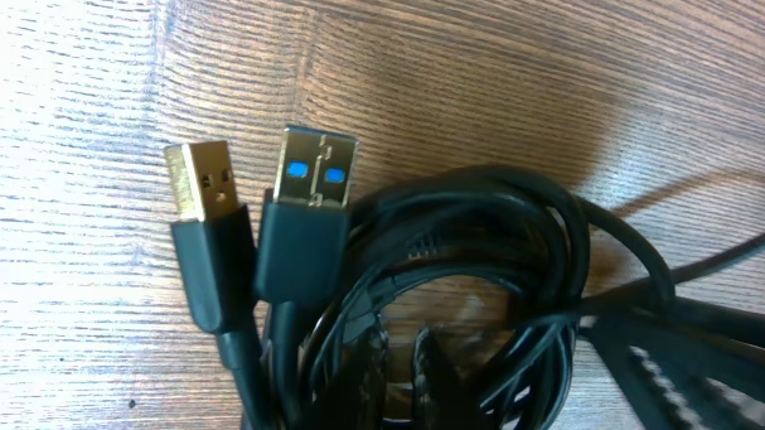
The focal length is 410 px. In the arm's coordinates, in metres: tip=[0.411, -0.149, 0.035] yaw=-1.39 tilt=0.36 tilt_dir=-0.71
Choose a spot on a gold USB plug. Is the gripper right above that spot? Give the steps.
Gold USB plug: at (208, 183)
Spot straight below the gripper: (373, 294)
Error right in the picture ≈ -0.037 m
Error up in the picture ≈ 0.040 m
Picture right, in the arm's axes = (cos(yaw), sin(yaw)) = (cos(-1.39), sin(-1.39)) = (0.180, -0.984)
Picture up, in the arm's axes = (-sin(yaw), cos(yaw)) = (0.984, 0.180)
Move = error right * picture right + error up * picture up = -0.037 * (0.180, -0.984) + 0.040 * (0.984, 0.180) = (0.033, 0.044) m
New position = tip + move = (0.411, -0.149) + (0.033, 0.044) = (0.444, -0.105) m
Distance to move = sqrt(0.033^2 + 0.044^2) = 0.055 m
Lined up (within 0.02 m)? 0.055 >= 0.02, so no
